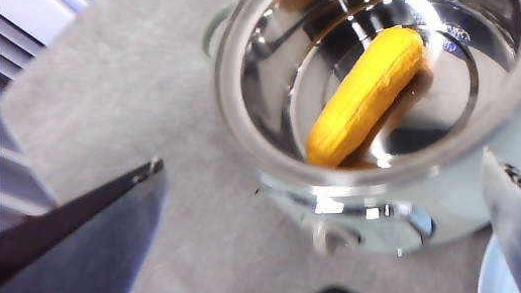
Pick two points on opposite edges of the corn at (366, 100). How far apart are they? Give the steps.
Physical size ≈ 4.0 cm
Edge pixels: (342, 81), (383, 113)
Size in pixels = √((383 - 342)² + (113 - 81)²) = 52 px
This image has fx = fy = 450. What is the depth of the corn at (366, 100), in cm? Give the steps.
Distance from the camera = focal length · physical size / size in pixels = 450 · 4.0 / 52 = 34.6 cm
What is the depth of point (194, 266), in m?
0.42
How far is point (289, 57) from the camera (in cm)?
39.9
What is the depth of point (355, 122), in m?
0.34
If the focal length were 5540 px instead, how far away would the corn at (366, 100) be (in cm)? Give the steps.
Distance from the camera = focal length · physical size / size in pixels = 5540 · 4.0 / 52 = 426.2 cm
